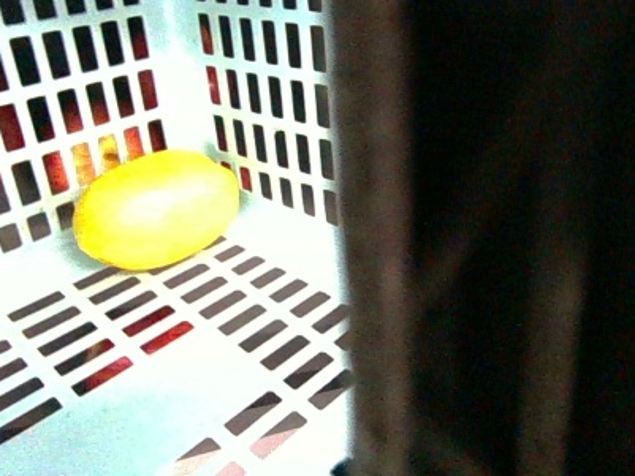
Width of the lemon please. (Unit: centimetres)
5.7cm
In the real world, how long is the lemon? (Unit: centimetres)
8.4cm
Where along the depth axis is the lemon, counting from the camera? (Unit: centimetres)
31.4cm
